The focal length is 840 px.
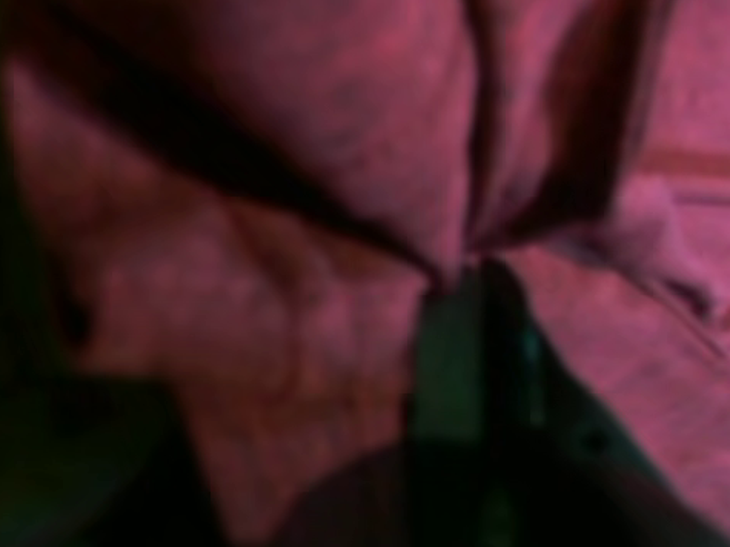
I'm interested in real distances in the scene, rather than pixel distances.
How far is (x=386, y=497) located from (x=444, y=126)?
45 mm

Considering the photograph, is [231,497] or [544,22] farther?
[544,22]

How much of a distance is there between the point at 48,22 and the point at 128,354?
1.26 inches

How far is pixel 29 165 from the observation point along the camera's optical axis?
8.4 cm

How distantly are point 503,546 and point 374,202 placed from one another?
0.139 ft

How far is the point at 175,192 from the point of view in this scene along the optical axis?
90mm

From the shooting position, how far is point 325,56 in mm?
89

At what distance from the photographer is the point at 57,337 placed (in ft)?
0.300

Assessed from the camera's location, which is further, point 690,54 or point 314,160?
point 690,54

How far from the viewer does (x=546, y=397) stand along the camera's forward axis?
9.3 centimetres

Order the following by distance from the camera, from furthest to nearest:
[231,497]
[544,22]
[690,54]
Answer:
[690,54]
[544,22]
[231,497]

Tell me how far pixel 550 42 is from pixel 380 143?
1.49 inches

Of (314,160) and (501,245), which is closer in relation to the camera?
(314,160)

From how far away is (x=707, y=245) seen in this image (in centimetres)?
19.9

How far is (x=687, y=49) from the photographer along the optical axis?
0.575ft

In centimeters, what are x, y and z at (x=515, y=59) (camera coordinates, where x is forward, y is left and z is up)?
(11.4, -2.0, 2.8)

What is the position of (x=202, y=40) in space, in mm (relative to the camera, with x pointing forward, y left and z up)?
(82, 15, 21)

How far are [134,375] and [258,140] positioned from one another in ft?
0.092

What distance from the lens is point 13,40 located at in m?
0.081

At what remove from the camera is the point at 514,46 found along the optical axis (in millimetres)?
113

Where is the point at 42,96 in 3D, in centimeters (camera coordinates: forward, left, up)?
(8.2, 3.0, 1.6)

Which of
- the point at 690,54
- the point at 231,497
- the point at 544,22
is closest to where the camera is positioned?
the point at 231,497
